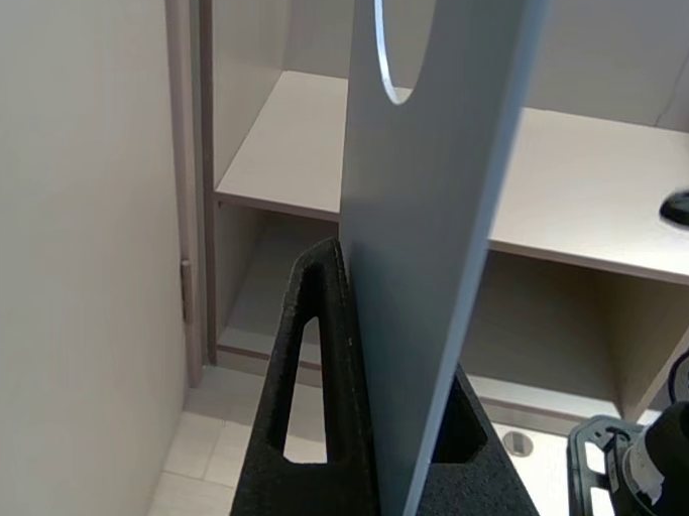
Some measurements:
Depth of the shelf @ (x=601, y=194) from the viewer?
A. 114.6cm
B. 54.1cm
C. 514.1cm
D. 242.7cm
A
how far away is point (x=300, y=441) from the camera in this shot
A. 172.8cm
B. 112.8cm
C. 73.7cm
B
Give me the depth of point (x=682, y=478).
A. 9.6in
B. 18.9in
B
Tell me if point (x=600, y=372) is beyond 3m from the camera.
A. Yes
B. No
B
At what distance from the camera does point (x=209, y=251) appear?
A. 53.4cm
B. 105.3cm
B
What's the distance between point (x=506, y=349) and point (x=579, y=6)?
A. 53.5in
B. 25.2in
B
